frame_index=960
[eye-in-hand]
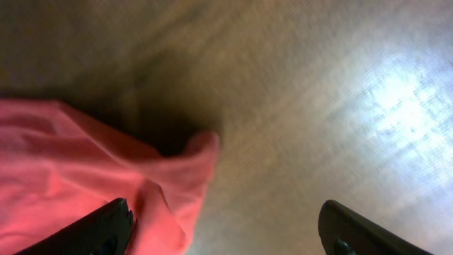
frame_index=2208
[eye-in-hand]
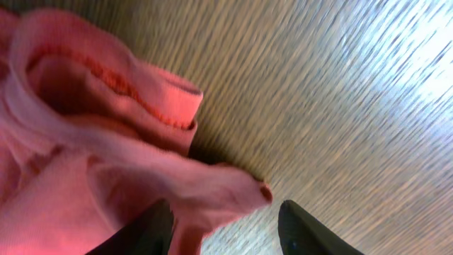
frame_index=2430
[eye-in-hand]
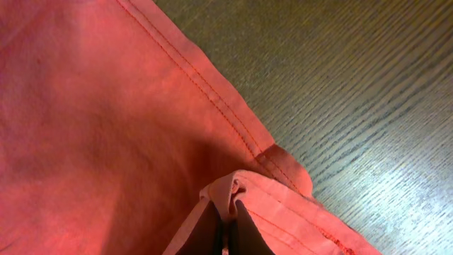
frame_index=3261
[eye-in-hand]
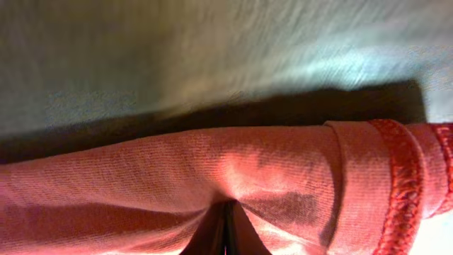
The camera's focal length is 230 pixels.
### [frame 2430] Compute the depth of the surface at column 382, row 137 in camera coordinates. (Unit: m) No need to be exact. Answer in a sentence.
The image puts the surface at column 382, row 137 at a depth of 0.16 meters.

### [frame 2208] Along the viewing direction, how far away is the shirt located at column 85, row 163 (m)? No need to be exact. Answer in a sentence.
The distance from the camera to the shirt located at column 85, row 163 is 0.09 meters.

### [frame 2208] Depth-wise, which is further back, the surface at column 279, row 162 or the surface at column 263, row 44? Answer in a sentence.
Ranking the surface at column 279, row 162 and the surface at column 263, row 44 by depth, the farther comes out as the surface at column 279, row 162.

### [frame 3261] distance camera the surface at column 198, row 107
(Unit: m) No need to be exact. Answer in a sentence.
The z-distance from the camera to the surface at column 198, row 107 is 0.08 meters.

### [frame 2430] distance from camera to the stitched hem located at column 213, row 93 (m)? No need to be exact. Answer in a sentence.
By my estimate, the stitched hem located at column 213, row 93 is 0.15 meters from the camera.

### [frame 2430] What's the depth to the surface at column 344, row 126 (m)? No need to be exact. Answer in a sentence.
The camera's distance to the surface at column 344, row 126 comes out to 0.16 meters.

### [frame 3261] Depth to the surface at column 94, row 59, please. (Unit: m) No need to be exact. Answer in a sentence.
Looking through the camera, the surface at column 94, row 59 is about 0.07 meters away.

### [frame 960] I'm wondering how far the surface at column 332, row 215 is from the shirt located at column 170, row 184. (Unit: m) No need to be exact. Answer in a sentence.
The straight-line distance between the shirt located at column 170, row 184 and the surface at column 332, row 215 is 0.10 meters.

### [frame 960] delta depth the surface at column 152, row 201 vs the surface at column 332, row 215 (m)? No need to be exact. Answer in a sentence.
From the viewpoint, the surface at column 152, row 201 is farther than the surface at column 332, row 215 by approximately 0.08 meters.

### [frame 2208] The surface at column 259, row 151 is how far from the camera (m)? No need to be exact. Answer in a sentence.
The surface at column 259, row 151 has a depth from the camera of 0.10 meters.

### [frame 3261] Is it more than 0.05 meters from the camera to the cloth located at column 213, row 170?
Yes.

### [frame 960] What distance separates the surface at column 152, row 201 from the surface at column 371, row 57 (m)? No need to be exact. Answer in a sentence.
The surface at column 152, row 201 and the surface at column 371, row 57 are 0.17 meters apart.

